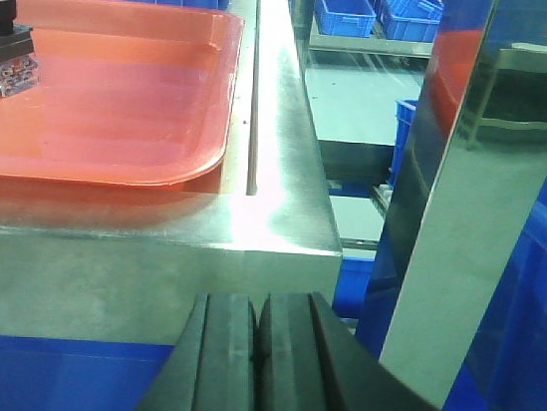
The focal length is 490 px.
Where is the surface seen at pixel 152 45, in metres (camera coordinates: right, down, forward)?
(-0.111, -0.148, 0.451)

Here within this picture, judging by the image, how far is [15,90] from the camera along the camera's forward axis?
330 millimetres

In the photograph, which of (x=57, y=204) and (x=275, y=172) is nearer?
(x=57, y=204)

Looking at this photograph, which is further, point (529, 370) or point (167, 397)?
point (529, 370)

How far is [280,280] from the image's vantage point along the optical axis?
185mm

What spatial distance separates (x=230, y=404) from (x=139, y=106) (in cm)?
29.5

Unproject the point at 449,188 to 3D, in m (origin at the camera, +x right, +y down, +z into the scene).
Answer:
(0.070, -0.007, 0.199)

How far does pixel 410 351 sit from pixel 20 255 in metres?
0.18

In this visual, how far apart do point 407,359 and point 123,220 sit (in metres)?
0.15

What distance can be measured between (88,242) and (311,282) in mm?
85

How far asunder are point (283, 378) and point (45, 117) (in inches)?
10.96

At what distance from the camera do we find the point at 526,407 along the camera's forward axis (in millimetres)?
276

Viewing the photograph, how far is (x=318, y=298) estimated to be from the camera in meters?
0.11

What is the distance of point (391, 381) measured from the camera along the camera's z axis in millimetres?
78

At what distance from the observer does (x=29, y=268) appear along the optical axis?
18.0 cm

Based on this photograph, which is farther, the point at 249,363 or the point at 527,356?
the point at 527,356

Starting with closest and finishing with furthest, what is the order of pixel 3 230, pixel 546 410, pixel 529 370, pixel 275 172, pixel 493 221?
pixel 3 230 → pixel 493 221 → pixel 275 172 → pixel 546 410 → pixel 529 370

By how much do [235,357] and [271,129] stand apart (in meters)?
0.21

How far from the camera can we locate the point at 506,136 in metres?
0.19

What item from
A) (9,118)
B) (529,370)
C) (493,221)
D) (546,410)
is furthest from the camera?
(9,118)

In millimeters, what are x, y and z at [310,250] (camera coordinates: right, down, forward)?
(14, 17, 185)

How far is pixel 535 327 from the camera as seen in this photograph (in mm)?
275

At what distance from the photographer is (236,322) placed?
98mm
